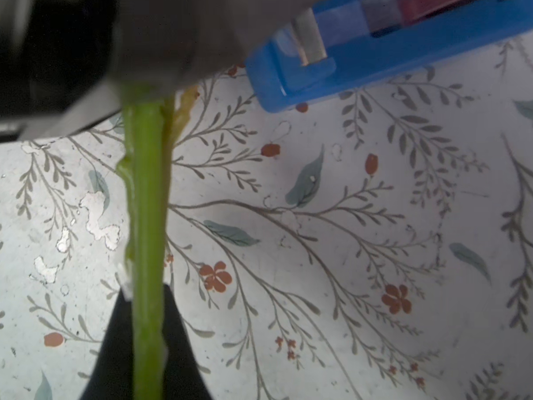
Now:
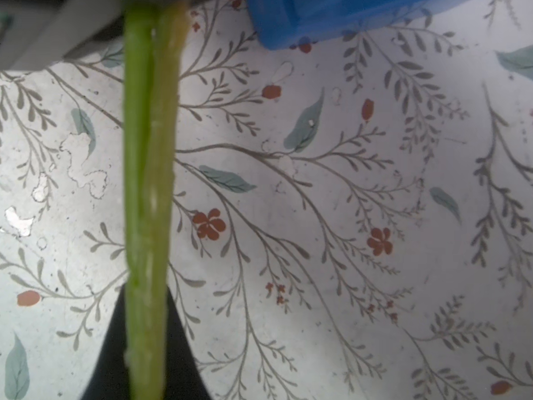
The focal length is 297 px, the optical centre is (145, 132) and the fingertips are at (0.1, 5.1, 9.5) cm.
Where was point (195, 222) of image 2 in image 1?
[202, 274]
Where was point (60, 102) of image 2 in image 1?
[79, 165]
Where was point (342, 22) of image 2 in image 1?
[333, 90]
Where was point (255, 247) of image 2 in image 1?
[262, 301]
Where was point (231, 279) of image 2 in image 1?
[240, 331]
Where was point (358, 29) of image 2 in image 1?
[355, 89]
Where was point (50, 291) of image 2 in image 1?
[72, 334]
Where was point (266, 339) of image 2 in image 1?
[278, 395]
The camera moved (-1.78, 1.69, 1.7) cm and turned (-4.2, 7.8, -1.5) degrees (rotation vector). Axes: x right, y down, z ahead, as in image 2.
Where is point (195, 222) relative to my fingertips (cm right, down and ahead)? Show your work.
Match in image 1: (202, 274)
Lens distortion: small
With the camera's turn undone = (202, 274) rotated by (4.2, -7.8, 1.5) degrees = (157, 247)
Shift in x = 157 - 195 = -38 px
Pixels from centre = 157 - 145 = 12 px
Depth = (focal length × move right - pixels from centre × move ahead) / shift = (297 × (-1.78) - 12 × 1.7) / (-38) = (-528.66 - 20.4) / (-38) = -549.06 / (-38) = 14.4 cm
Right of the camera ≈ 2.4 cm
Down from the camera ≈ 4.0 cm
Offset = (right, down, depth) - fingertips = (2.4, 4.0, 14.4) - (0.1, 5.1, 9.5) = (2.3, -1.1, 4.9) cm
Would the fingertips close on that exact spot? no
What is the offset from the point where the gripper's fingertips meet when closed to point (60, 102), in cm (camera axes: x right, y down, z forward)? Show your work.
Match in image 1: (79, 165)
Lens distortion: small, but non-square pixels can throw off triangulation
Depth by eye ≈ 13.8 cm
Right of the camera = (x - centre x) × depth / focal length = (60 - 145) × 13.8 / 297 = -3.9 cm
Down from the camera = (y - centre y) × depth / focal length = (102 - 132) × 13.8 / 297 = -1.4 cm
Offset = (right, down, depth) - fingertips = (-3.9, -1.4, 13.8) - (0.1, 5.1, 9.5) = (-4.0, -6.5, 4.3) cm
Would the fingertips close on that exact spot? no
